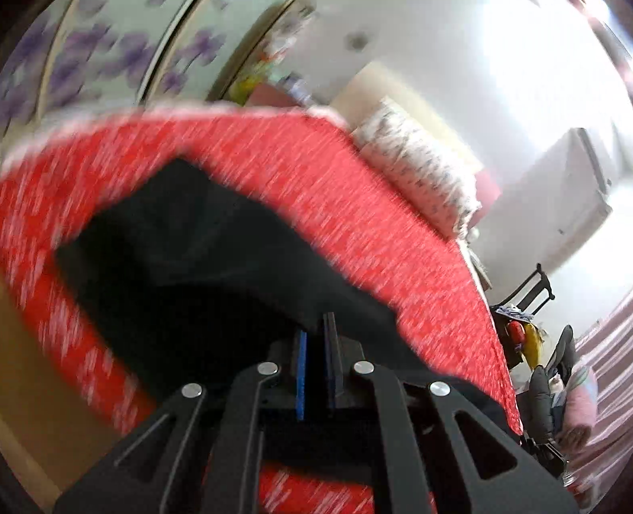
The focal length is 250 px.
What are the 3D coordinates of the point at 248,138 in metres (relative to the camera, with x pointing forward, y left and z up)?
(0.491, 0.151, 0.263)

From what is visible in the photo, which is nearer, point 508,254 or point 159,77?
point 159,77

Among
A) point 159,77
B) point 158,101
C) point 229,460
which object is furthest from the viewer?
point 158,101

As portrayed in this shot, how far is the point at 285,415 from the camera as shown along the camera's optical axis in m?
0.059

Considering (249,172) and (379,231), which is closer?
(249,172)

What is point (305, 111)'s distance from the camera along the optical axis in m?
1.140

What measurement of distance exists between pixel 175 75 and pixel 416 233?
1.750m

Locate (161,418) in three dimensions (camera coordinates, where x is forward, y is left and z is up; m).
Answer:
(0.048, 0.044, -0.045)

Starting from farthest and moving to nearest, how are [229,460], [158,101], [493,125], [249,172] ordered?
[493,125]
[158,101]
[249,172]
[229,460]

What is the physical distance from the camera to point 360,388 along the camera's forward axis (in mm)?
70

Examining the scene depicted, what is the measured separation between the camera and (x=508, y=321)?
1.437 meters

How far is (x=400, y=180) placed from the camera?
1145 millimetres

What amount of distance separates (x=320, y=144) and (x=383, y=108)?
0.903m

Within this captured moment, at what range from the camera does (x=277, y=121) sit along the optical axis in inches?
28.38

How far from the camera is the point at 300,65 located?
5.140ft

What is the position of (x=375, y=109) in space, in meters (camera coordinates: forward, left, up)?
(1.511, -0.421, 1.058)

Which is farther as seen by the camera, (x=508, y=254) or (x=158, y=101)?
(x=508, y=254)

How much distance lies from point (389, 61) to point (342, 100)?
0.538 m

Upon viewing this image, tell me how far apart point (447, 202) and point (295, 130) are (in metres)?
0.849

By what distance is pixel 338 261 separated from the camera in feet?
1.366

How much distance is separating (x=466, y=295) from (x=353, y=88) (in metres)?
1.588

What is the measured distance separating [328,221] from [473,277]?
1217 millimetres

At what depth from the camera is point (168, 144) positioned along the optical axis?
29.0cm
